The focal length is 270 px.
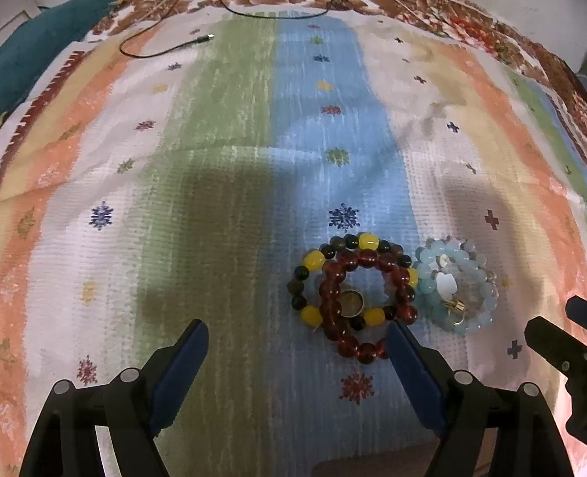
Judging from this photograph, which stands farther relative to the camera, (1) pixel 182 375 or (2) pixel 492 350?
(2) pixel 492 350

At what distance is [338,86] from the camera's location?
9.98 inches

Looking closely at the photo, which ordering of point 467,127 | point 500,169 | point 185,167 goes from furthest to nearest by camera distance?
point 467,127 > point 500,169 > point 185,167

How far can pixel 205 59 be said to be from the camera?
270 millimetres

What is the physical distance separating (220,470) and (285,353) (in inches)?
3.49

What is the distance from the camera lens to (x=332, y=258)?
0.173 m

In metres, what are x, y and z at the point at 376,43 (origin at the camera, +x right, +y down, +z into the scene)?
(0.127, -0.306, 0.316)

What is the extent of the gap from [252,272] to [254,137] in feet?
0.386

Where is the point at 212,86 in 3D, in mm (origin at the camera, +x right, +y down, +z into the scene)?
(-88, -166, 245)

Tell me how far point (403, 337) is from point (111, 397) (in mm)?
105

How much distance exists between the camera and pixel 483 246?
179mm

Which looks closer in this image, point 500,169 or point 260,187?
point 260,187

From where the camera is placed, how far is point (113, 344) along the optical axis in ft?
0.442

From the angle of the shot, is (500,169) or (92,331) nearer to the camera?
(92,331)

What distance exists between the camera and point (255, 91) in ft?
0.794

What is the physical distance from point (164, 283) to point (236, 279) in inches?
1.89

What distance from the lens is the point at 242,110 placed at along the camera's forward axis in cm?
22.8

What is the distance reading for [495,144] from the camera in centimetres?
23.7

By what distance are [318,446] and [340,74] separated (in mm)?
349

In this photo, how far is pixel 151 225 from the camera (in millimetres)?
170

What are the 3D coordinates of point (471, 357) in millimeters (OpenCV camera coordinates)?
(129, 84, 146)

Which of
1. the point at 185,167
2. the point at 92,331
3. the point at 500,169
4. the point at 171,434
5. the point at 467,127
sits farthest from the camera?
the point at 467,127

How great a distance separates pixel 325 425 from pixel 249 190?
0.166m
